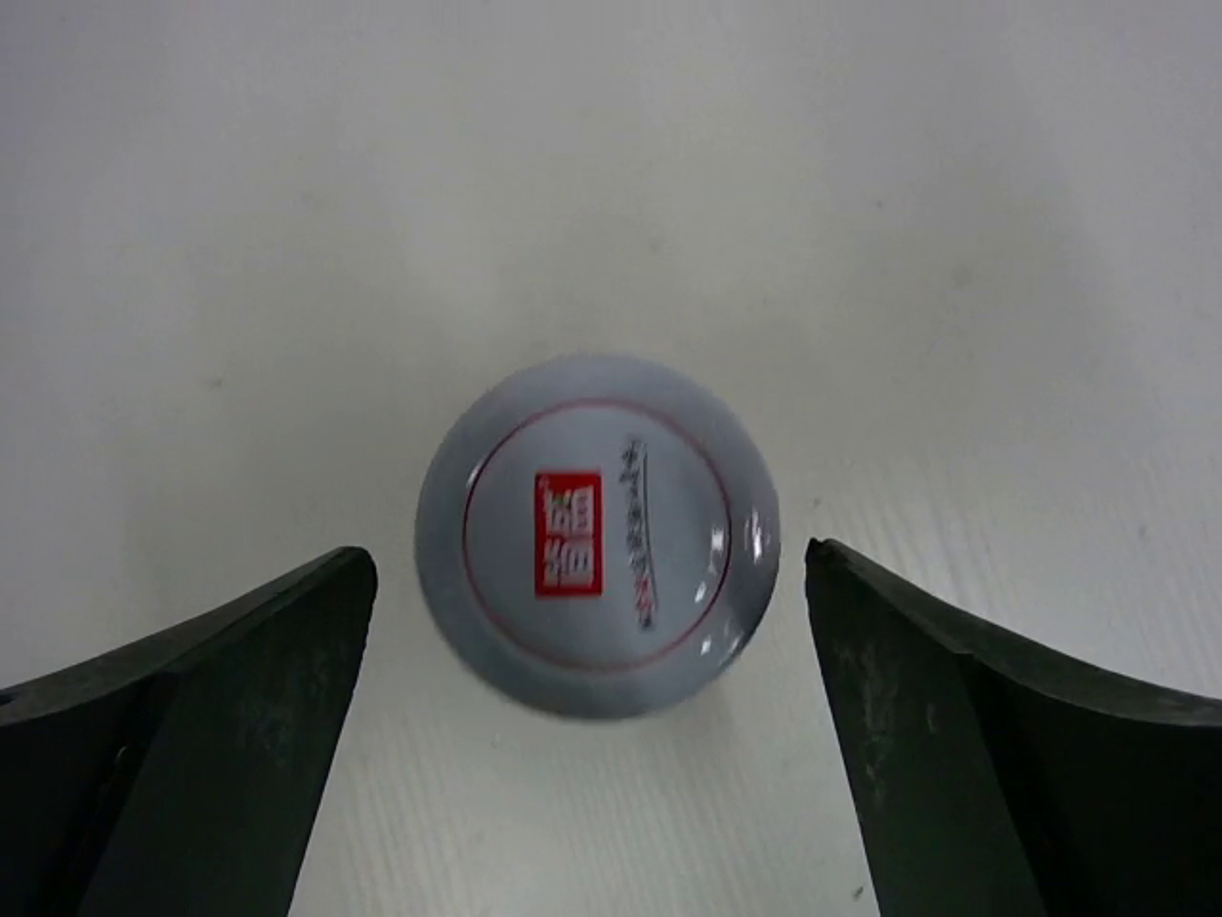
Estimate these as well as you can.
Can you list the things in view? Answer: A round grey lid-like object, two dark gripper fingers, a pale surface
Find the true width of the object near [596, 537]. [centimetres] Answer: 5.9 centimeters
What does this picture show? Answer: Two dark gripper fingers are on either side of a round, grey, lid-like object with a red label, which sits on a pale surface.
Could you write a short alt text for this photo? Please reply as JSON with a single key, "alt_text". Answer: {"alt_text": "A round grey object with a red label and a thin red ring, seen from above on a pale surface between two dark gripper fingers"}
